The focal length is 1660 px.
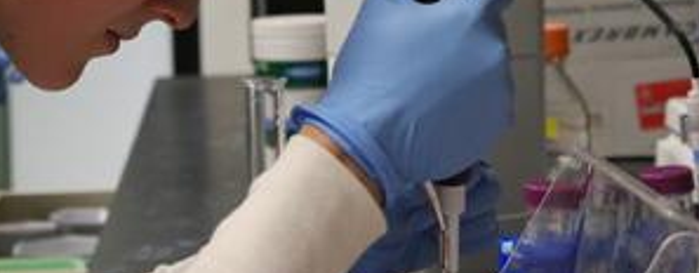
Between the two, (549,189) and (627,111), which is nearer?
(549,189)

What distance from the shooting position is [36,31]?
1.05m

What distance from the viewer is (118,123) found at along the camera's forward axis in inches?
175

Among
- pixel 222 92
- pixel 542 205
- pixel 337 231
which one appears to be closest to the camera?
pixel 337 231

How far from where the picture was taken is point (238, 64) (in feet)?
12.3

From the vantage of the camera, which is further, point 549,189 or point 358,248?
point 549,189

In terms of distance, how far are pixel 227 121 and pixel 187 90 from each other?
19.7 inches

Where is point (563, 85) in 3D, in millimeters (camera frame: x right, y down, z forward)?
(276, -66, 2169)

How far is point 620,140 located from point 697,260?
4.27 ft

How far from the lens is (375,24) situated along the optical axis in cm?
110

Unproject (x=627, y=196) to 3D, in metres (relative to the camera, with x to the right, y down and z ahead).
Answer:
(0.18, 0.04, 1.06)

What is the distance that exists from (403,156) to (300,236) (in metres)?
0.10

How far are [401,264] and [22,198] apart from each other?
1.73 meters

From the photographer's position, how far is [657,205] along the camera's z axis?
99 centimetres

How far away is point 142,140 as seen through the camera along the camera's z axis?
2527 mm

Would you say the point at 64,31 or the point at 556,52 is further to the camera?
the point at 556,52

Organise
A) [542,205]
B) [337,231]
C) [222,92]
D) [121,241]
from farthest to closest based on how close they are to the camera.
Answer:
[222,92]
[121,241]
[542,205]
[337,231]

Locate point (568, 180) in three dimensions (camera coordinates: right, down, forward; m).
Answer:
(0.15, 0.03, 1.18)

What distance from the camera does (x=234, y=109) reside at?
2.83 m

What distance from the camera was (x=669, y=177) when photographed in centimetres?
125

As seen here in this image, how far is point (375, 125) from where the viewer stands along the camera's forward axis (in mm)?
1028

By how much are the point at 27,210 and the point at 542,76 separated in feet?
5.06

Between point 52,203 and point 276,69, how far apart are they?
1373 mm
